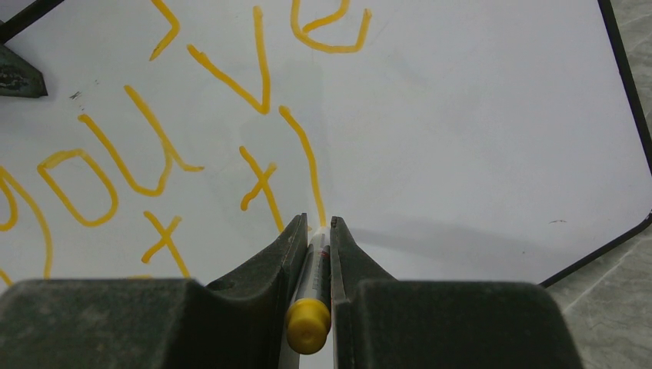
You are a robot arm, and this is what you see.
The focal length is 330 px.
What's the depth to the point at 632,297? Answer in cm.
22.7 centimeters
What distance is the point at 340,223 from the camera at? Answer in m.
0.136 meters
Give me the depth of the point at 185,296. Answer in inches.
1.4 inches
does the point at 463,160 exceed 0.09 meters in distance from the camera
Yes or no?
yes
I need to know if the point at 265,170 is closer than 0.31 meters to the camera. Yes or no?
yes
